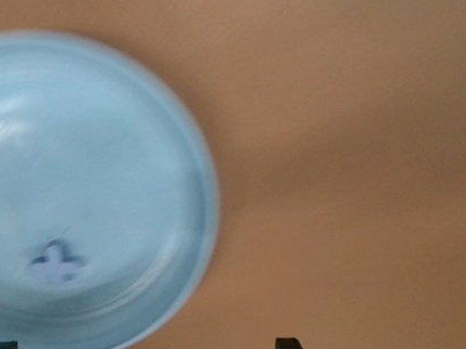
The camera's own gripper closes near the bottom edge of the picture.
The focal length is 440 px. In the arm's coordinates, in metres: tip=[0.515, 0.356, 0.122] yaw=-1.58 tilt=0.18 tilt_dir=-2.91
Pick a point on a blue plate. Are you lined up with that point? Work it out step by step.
Blue plate: pixel (38, 141)
Where the gripper would land: (148, 232)
Error right in the image ~ -0.063 m
Error up in the image ~ 0.058 m
Image right, in the arm's axes = (cos(yaw), sin(yaw)) = (cos(-1.58), sin(-1.58)) = (-0.009, -1.000)
Image up, in the arm's axes = (-sin(yaw), cos(yaw)) = (1.000, -0.009)
Move = error right * image right + error up * image up = -0.063 * (-0.009, -1.000) + 0.058 * (1.000, -0.009) = (0.059, 0.062) m
Target = tip + move = (0.515, 0.356) + (0.059, 0.062) = (0.574, 0.418) m
Length of the move = sqrt(0.059**2 + 0.062**2) = 0.086 m
Lined up (within 0.02 m)? 0.086 >= 0.02, so no
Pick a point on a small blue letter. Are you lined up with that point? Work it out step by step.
Small blue letter: pixel (56, 264)
Where the gripper would land: (148, 232)
Error right in the image ~ -0.059 m
Error up in the image ~ -0.019 m
Image right, in the arm's axes = (cos(yaw), sin(yaw)) = (cos(-1.58), sin(-1.58)) = (-0.009, -1.000)
Image up, in the arm's axes = (-sin(yaw), cos(yaw)) = (1.000, -0.009)
Move = error right * image right + error up * image up = -0.059 * (-0.009, -1.000) + (-0.019) * (1.000, -0.009) = (-0.018, 0.059) m
Target = tip + move = (0.515, 0.356) + (-0.018, 0.059) = (0.497, 0.415) m
Length of the move = sqrt((-0.018)**2 + 0.059**2) = 0.062 m
Lined up (within 0.02 m)? 0.062 >= 0.02, so no
